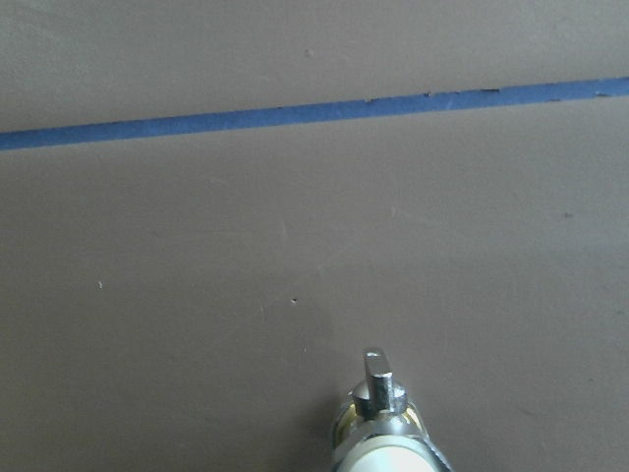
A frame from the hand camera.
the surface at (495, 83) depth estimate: 23.8 cm.
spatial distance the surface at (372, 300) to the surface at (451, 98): 11.3 cm.
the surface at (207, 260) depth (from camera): 23.8 cm.
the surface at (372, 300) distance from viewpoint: 23.2 cm.
